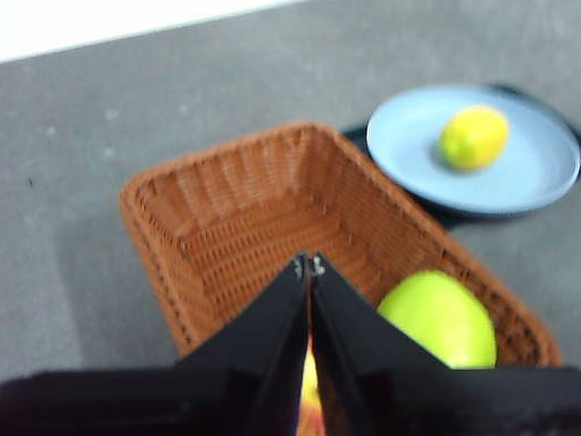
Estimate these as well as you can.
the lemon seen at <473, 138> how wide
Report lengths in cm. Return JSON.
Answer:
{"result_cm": 7}
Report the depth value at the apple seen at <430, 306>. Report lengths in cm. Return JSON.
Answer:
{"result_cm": 30}
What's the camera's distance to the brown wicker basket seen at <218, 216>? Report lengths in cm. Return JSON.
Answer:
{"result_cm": 45}
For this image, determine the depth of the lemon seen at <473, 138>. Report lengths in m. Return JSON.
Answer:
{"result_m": 0.47}
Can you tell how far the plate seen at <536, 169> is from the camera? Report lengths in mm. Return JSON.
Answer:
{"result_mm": 502}
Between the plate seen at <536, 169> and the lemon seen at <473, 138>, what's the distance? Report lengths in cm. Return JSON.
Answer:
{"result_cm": 9}
